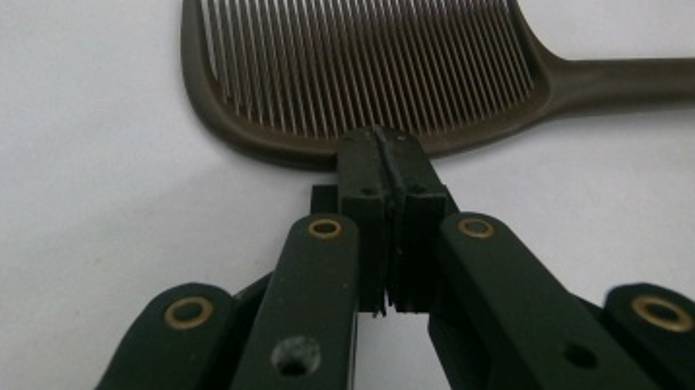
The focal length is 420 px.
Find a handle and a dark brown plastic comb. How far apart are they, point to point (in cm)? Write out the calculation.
Handle: at (602, 86), depth ≈ 13.5 cm
Dark brown plastic comb: at (311, 66), depth ≈ 11.5 cm
Gap in the image plane ≈ 9.3 cm
Depth gap = 13.5 - 11.5 = 2.0 cm
Straight-line distance = sqrt(gap in the image plane^2 + depth gap^2) = sqrt(9.3^2 + 2.0^2) = 9.5 cm
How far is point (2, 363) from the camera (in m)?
0.077
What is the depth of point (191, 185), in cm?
9.8
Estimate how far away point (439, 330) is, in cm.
7.5
